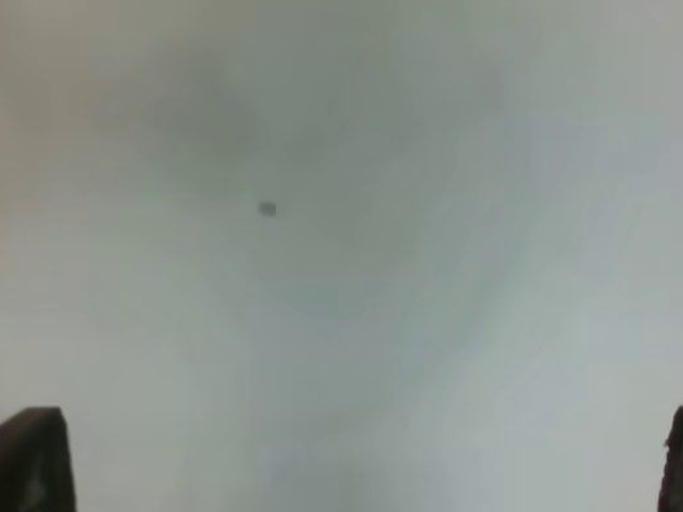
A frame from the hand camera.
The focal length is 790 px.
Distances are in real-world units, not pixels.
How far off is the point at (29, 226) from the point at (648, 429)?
29.5 cm

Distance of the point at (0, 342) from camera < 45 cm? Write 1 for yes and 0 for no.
1

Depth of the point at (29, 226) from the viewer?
35.6 cm

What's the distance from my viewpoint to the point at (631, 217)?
35.6 cm

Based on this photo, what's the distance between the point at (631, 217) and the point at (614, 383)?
7.6 cm

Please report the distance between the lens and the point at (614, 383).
36.3 cm

